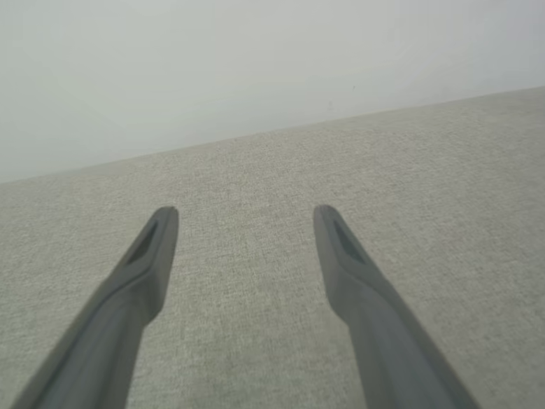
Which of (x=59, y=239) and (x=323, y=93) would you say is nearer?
(x=59, y=239)

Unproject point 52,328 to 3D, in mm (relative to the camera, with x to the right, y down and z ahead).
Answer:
(-114, 64, 172)

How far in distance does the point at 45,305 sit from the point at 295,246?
0.14m

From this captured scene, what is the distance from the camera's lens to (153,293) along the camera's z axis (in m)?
0.08

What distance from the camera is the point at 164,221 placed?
0.10 meters

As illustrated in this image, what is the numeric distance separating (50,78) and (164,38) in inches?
6.58

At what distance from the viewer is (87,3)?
1.343 feet

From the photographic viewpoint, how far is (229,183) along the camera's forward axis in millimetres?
270

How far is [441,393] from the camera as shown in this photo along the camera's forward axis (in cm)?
5.6

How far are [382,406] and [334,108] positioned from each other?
539mm

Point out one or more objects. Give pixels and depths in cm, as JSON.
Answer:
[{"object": "pale wall", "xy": [163, 41], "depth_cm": 45.2}]

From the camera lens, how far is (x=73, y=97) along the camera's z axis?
1.535ft

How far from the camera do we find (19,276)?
0.676 feet

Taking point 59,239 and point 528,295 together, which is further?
point 59,239

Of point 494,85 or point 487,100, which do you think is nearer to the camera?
point 487,100

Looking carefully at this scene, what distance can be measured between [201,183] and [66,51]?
0.33 m

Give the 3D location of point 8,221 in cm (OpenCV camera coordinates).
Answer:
(-21.5, 1.4, 26.5)

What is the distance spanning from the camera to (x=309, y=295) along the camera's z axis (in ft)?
0.56
